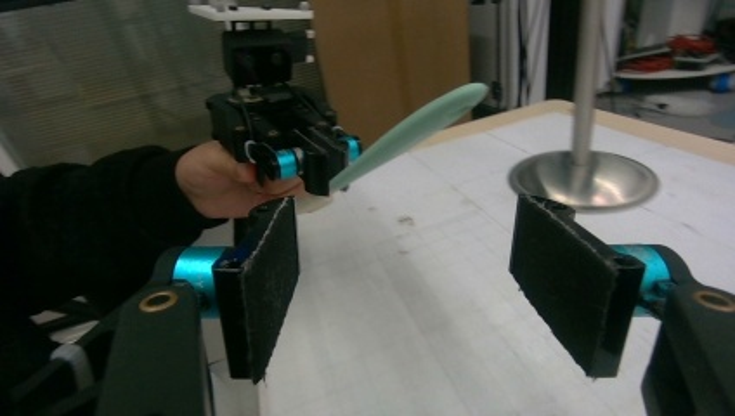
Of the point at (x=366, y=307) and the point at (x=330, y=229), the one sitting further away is the point at (x=330, y=229).
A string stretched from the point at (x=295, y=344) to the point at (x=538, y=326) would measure 18.0 centimetres.
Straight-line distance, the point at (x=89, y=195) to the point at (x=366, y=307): 25.7 centimetres.
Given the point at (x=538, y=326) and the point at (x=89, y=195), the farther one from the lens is the point at (x=89, y=195).
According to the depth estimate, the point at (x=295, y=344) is 29.1 centimetres from the camera.
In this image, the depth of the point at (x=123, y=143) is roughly 219.8 centimetres.
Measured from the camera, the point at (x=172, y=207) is 31.3 centimetres away.
